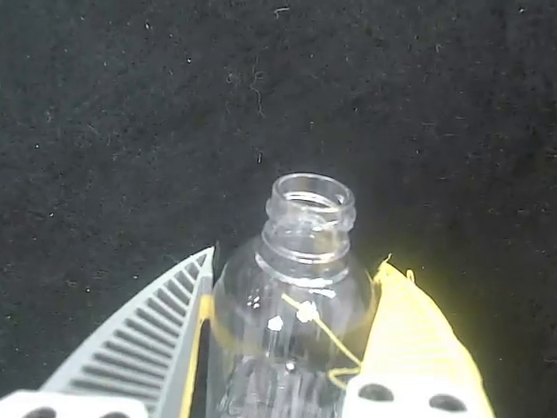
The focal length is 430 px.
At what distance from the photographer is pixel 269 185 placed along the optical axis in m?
0.168

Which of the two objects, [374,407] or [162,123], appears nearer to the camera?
[374,407]

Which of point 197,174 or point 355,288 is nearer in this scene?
point 355,288

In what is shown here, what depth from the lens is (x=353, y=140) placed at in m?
0.165

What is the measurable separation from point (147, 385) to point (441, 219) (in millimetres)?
131

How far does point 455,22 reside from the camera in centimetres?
15.6

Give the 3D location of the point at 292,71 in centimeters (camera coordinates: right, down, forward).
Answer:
(0.5, -5.0, 15.8)

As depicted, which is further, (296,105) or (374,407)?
(296,105)

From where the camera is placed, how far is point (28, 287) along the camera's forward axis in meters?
0.176

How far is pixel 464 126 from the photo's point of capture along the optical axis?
165mm

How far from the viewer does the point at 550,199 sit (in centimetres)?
17.4

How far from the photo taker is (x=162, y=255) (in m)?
0.174

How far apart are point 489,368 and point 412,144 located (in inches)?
4.18

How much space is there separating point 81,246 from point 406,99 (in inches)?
5.46

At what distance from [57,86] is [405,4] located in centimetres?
12.9

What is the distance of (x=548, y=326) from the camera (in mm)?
189

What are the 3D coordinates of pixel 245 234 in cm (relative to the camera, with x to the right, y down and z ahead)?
(-1.3, 1.0, 17.3)
